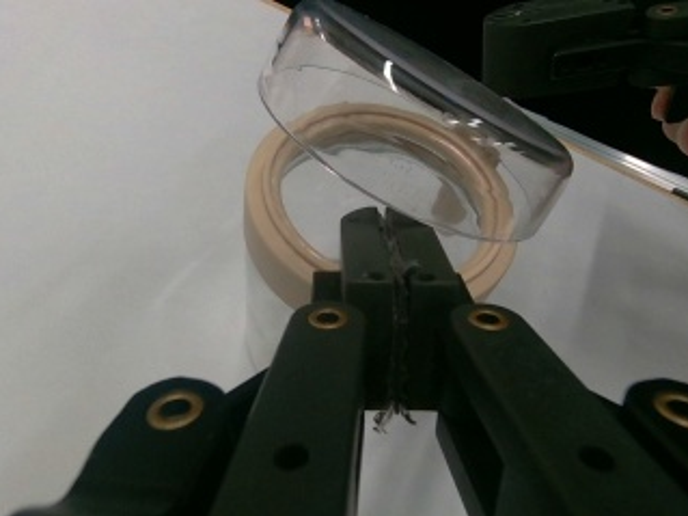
> How far into the scene is the spot at (156, 61), counting from the camera? Answer in a sentence.
The distance from the camera to the spot at (156, 61) is 30.2 cm.
> How far into the scene is the spot at (167, 98), counting from the camera? Answer in a sentence.
The distance from the camera to the spot at (167, 98) is 28.3 cm.
> How far into the scene is the spot at (460, 281), counting from the camera? Answer in a sentence.
The distance from the camera to the spot at (460, 281) is 8.8 cm.
> How far into the scene is the spot at (106, 165), counting from the camera? Answer in a sentence.
The distance from the camera to the spot at (106, 165) is 24.5 cm.
> How far into the scene is the spot at (175, 63), counting from the camera? Answer in a sentence.
The distance from the camera to the spot at (175, 63) is 30.3 cm.
> How far into the scene is the spot at (249, 396), counting from the camera? Answer in a sentence.
The distance from the camera to the spot at (249, 396) is 6.9 cm.
> Estimate depth: the spot at (39, 145). Answer in a sentence.
Along the camera's viewing axis, the spot at (39, 145) is 24.6 cm out.
> how far between the spot at (167, 98) and the spot at (106, 165)
Answer in a sentence.
Measured point to point, the spot at (167, 98) and the spot at (106, 165) are 6.4 cm apart.
